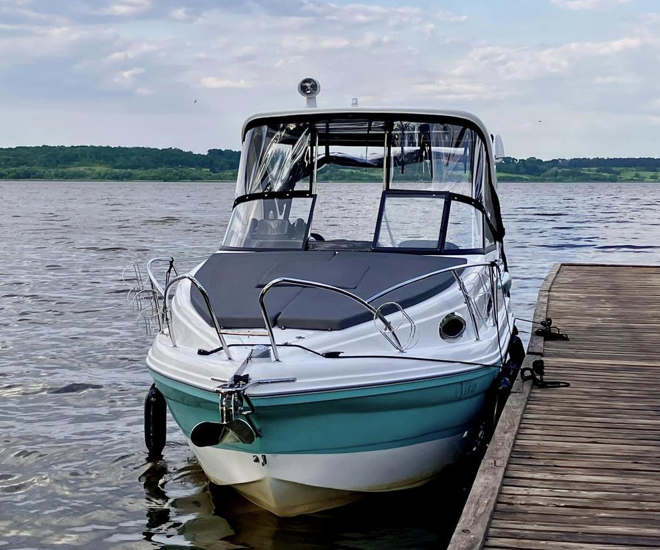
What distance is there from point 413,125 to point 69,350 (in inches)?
285

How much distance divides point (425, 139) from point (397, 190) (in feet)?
1.99

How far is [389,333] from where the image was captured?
623cm

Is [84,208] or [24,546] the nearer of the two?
[24,546]

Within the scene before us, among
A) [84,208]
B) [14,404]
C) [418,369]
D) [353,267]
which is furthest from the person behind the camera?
[84,208]

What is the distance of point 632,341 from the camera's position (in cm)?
1058

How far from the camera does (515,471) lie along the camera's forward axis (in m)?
5.95

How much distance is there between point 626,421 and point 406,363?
224cm

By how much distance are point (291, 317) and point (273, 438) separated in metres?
0.88

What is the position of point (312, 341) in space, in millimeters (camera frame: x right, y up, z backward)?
(-121, -458, -5965)

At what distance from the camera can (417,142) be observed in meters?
8.52

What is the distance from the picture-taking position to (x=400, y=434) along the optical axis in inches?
248

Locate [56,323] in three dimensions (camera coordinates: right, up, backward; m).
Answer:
(-4.82, -0.85, -15.33)

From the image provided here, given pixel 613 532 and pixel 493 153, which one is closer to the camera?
pixel 613 532

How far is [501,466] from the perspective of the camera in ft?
19.4

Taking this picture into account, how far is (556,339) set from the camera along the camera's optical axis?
34.7ft

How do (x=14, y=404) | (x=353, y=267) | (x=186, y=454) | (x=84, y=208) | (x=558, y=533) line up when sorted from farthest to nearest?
1. (x=84, y=208)
2. (x=14, y=404)
3. (x=186, y=454)
4. (x=353, y=267)
5. (x=558, y=533)

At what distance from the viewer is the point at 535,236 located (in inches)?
1614

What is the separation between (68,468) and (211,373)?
10.8 feet

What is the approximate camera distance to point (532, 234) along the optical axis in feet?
139

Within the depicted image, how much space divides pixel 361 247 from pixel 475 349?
5.86ft

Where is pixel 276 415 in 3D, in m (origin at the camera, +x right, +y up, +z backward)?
(-0.35, -0.93, -5.73)

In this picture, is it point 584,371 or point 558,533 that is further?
point 584,371
